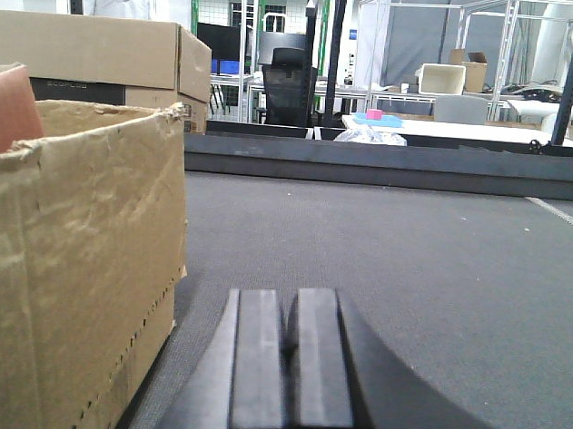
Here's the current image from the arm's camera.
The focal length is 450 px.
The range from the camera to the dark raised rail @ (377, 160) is ninety-nine centimetres.
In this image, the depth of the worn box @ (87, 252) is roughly twenty-two centimetres.
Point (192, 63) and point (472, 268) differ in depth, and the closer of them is point (472, 268).
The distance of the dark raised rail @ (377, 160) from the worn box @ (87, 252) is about eighty-four centimetres.
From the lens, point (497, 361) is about forty-one centimetres away.
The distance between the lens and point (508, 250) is sixty-five centimetres.
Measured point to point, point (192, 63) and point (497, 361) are ninety-two centimetres apart.
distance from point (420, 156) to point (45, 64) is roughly eighty-four centimetres
